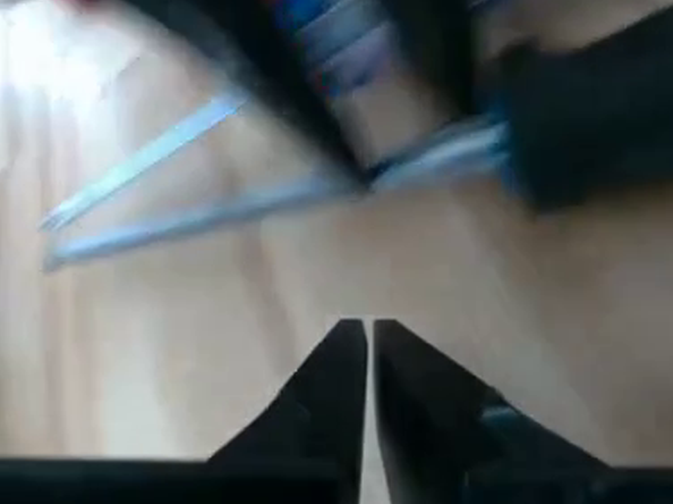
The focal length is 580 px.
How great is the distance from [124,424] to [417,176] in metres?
0.105

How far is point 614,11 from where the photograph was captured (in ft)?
0.406

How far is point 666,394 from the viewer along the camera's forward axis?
10.1 cm

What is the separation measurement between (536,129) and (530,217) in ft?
0.082

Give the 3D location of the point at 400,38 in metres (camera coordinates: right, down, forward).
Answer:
(0.014, -0.046, 0.124)

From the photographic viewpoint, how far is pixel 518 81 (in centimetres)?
10.3

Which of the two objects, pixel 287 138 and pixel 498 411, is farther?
pixel 287 138

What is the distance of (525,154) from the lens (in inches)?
4.04

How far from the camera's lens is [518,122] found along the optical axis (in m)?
0.102

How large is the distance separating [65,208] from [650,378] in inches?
7.16

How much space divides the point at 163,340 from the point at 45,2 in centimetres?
18.1

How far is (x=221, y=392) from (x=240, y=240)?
40 mm

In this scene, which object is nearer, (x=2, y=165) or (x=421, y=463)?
(x=421, y=463)

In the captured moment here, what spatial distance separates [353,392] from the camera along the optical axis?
0.074m

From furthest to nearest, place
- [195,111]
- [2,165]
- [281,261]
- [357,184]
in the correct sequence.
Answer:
[2,165], [195,111], [281,261], [357,184]

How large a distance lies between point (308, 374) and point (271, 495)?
0.144 feet

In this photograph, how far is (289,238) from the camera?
148 mm

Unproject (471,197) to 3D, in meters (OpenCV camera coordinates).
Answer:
(0.030, -0.012, 0.128)

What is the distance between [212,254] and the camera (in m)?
0.160

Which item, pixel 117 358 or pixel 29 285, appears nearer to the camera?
pixel 117 358

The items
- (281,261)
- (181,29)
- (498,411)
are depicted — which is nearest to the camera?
(498,411)

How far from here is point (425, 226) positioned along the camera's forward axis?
131 mm

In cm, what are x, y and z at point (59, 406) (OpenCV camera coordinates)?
(-8.4, 4.7, 17.2)
